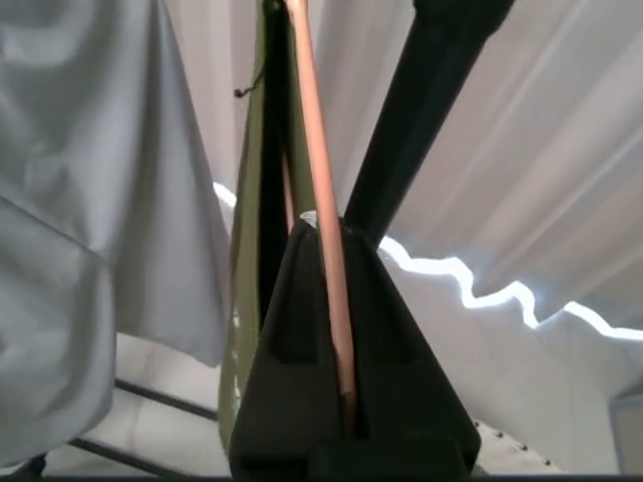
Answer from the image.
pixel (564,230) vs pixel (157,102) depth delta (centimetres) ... 72
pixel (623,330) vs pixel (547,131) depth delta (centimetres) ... 47
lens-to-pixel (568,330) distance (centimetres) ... 132
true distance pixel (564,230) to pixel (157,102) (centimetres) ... 101
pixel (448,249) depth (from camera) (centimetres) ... 127
